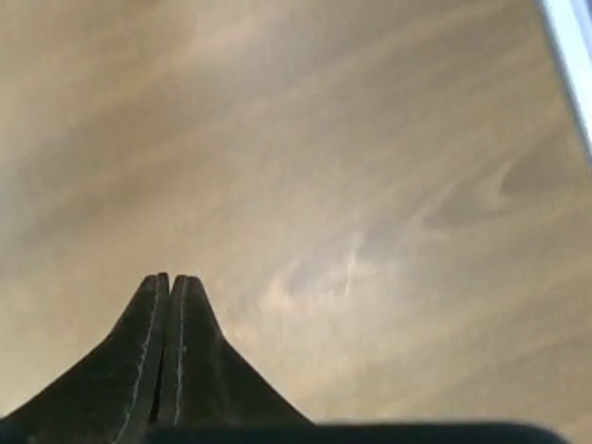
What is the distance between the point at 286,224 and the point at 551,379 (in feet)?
0.361

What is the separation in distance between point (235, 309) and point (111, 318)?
0.040 meters

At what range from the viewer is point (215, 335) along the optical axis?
0.109 metres

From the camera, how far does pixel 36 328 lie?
0.230 meters

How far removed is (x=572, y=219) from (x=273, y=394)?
0.194 metres

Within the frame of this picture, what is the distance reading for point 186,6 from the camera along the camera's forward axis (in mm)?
218

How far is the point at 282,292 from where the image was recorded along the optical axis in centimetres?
24.4

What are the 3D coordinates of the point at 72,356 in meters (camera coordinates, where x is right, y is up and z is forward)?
(-0.073, -0.044, 0.235)

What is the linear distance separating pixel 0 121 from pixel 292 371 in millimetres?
124

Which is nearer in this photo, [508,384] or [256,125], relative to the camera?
[256,125]

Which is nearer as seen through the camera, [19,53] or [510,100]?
[19,53]

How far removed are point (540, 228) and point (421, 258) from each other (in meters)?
0.041

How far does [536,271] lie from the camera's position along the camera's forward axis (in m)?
0.260

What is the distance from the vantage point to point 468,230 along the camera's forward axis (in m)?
0.252

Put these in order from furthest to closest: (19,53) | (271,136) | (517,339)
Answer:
1. (517,339)
2. (271,136)
3. (19,53)

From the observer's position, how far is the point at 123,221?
22.8 cm

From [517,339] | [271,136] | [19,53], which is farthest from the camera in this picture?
[517,339]

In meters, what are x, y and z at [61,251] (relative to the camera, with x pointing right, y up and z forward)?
(-0.074, -0.009, 0.227)

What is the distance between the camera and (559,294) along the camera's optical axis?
0.864 feet

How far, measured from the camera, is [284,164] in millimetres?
235

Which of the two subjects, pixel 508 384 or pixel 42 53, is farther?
pixel 508 384

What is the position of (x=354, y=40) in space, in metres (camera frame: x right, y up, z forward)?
(0.018, 0.056, 0.230)

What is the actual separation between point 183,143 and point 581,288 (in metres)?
0.144
